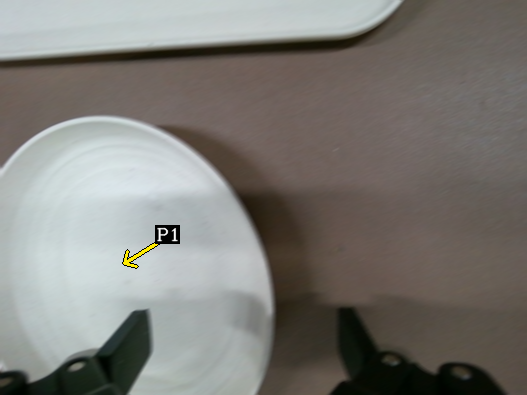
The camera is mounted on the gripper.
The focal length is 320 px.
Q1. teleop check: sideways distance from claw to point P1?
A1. Compared with the fingertips, point P1 sits off to the side by 7.8 centimetres left.

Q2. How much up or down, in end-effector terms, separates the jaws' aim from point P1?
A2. The vertical component of point P1's offset from the gripper axis, in the wrist image, is 1.4 centimetres up.

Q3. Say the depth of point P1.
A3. The camera sees point P1 at a depth of 20.1 centimetres.

